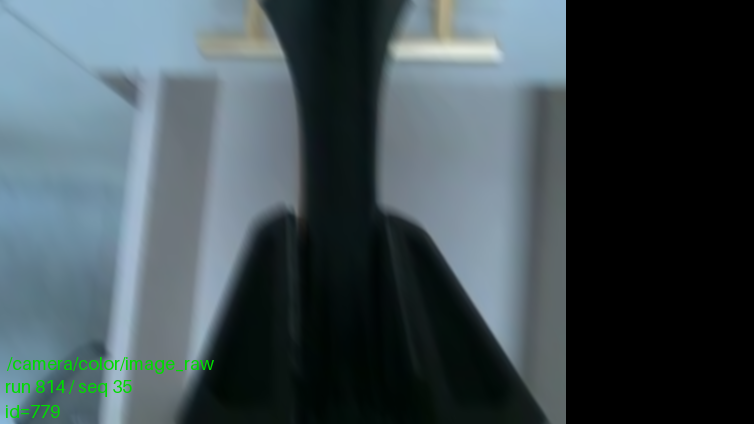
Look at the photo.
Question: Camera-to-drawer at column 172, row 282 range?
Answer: Approximately 47.8 centimetres

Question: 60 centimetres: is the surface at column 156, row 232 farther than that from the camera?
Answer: No

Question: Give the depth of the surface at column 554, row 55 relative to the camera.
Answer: Approximately 28.8 centimetres

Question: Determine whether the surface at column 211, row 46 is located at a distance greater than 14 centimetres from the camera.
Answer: Yes

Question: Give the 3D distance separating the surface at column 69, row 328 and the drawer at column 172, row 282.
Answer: Approximately 53.7 centimetres

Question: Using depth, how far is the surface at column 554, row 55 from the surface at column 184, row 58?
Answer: Approximately 19.5 centimetres

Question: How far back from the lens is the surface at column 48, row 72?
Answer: Approximately 36.2 centimetres

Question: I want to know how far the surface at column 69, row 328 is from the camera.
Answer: Approximately 93.1 centimetres

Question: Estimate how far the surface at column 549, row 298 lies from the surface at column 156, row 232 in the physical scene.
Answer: Approximately 30.3 centimetres

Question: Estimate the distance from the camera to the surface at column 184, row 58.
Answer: Approximately 32.8 centimetres

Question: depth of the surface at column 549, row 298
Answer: Approximately 42.6 centimetres

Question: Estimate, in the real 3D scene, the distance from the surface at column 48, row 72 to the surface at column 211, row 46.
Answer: Approximately 13.8 centimetres

